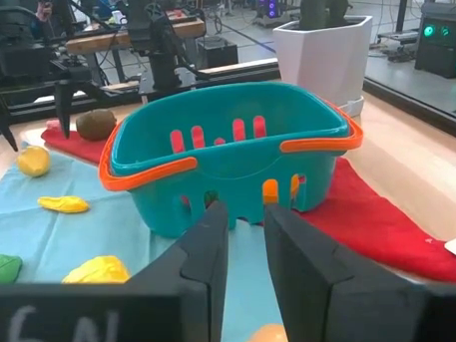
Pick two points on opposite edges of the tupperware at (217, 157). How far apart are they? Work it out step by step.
Actual size ≈ 22.5 cm
Edge pixels: (101, 177), (361, 134)
Size in the image = √((361 − 101)² + (177 − 134)²) = 264 px
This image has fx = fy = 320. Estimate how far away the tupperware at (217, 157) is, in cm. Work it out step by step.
Distance from the camera = focal length × actual size / size in the image = 320 × 22.5 / 264 = 27.3 cm
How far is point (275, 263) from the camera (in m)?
0.09
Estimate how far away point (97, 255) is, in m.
0.31
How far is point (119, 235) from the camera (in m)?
0.34
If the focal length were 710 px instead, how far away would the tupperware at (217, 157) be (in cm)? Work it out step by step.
Distance from the camera = focal length × actual size / size in the image = 710 × 22.5 / 264 = 60.5 cm
